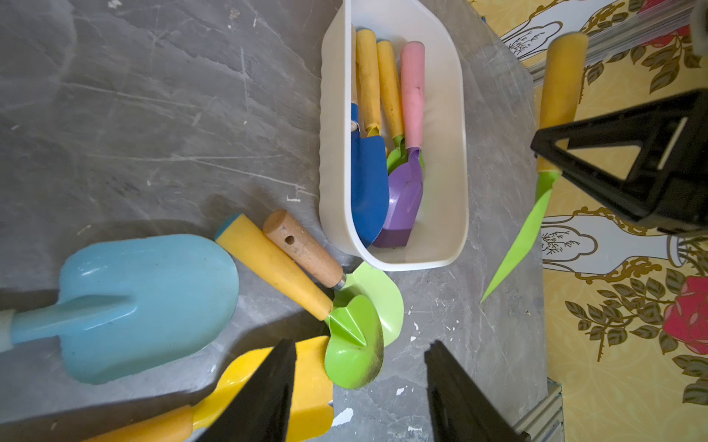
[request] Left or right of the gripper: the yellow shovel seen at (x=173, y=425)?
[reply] Left.
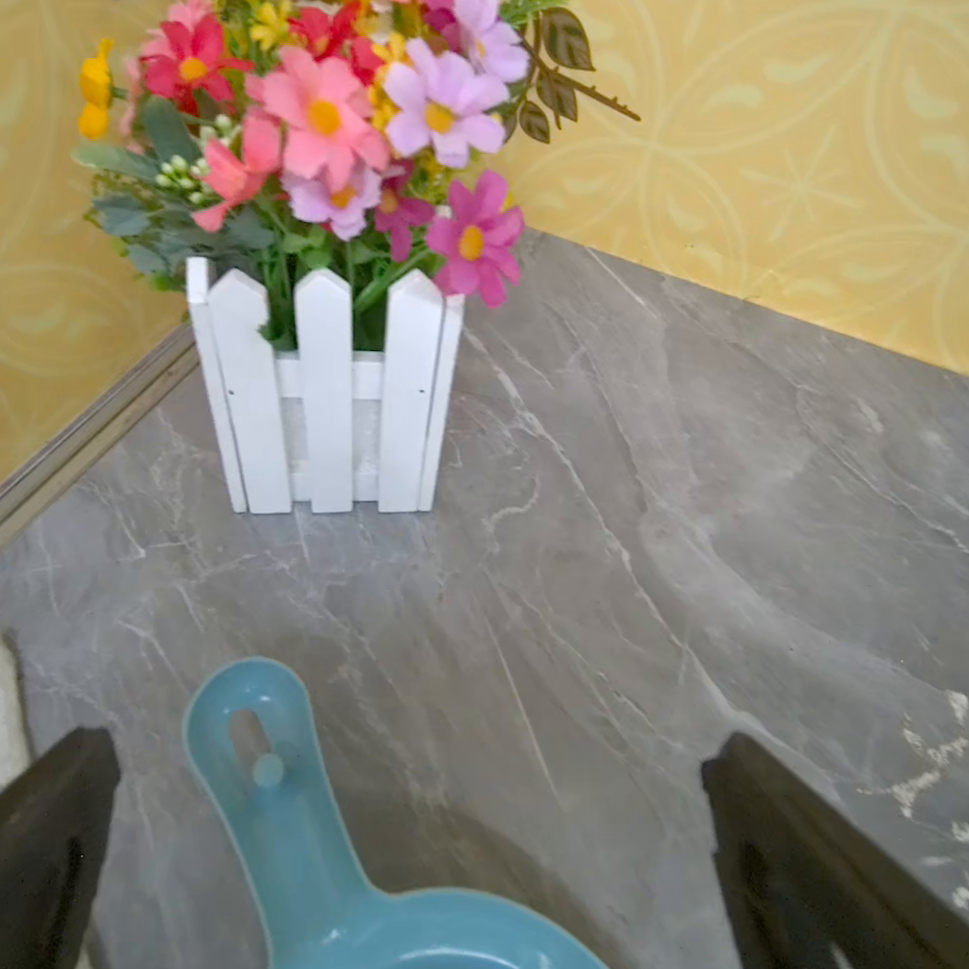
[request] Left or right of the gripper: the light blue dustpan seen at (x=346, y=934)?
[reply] Left.
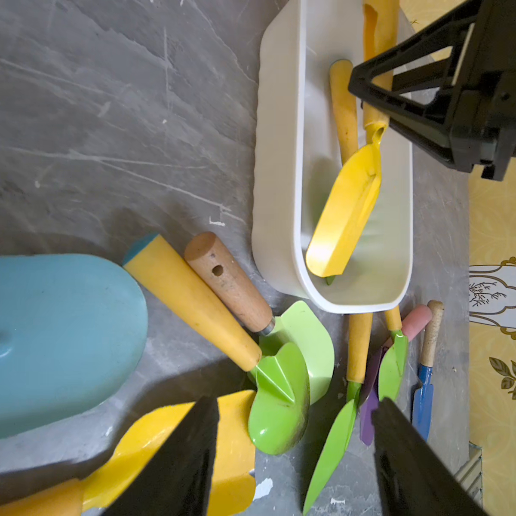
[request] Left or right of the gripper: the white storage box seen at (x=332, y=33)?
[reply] Right.
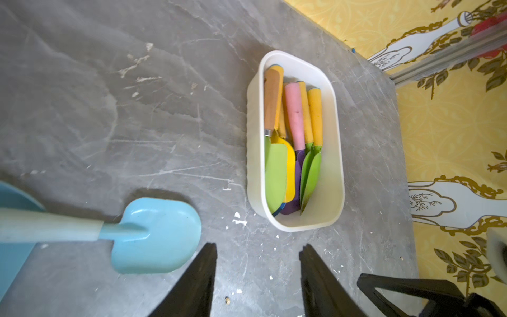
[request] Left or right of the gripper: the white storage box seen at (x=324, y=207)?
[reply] Right.
